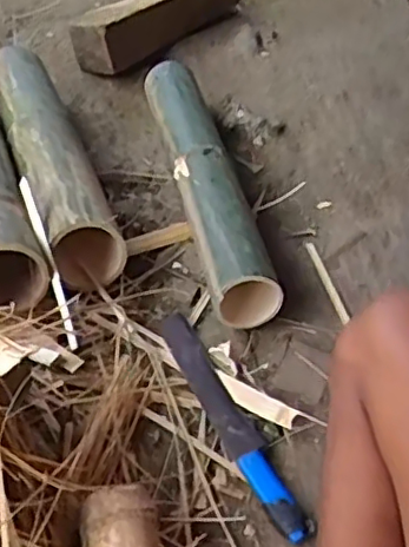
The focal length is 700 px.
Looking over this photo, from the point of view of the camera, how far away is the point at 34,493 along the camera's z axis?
0.702 m

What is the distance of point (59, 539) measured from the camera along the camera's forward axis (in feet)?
2.374

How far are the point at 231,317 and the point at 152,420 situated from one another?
19.8 centimetres

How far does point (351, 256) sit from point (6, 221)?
0.551m

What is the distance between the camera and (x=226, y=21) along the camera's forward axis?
182.0 centimetres

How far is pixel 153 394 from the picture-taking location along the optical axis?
949 millimetres

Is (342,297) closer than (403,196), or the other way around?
(342,297)

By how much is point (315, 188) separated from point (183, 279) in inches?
13.81

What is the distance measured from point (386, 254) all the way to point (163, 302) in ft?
1.272

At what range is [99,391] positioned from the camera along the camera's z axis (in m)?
0.924

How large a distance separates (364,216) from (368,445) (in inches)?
30.90

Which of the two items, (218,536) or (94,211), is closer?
(218,536)

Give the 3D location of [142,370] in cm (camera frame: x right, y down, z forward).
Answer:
(-8.7, 13.5, 97.2)

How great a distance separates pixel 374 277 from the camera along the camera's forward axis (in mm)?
1139

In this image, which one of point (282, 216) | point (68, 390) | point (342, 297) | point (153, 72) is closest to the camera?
point (68, 390)

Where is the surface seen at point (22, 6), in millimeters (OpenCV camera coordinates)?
(-457, -668, 1864)

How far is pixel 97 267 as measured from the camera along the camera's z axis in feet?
3.464

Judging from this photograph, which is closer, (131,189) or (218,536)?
(218,536)

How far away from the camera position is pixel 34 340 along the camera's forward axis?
0.928 m

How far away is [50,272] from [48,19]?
102.2 cm

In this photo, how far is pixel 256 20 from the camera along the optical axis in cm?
189.1

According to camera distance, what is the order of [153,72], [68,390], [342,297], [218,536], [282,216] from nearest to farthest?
[218,536], [68,390], [342,297], [282,216], [153,72]

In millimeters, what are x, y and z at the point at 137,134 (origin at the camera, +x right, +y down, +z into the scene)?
(-141, -289, 1523)
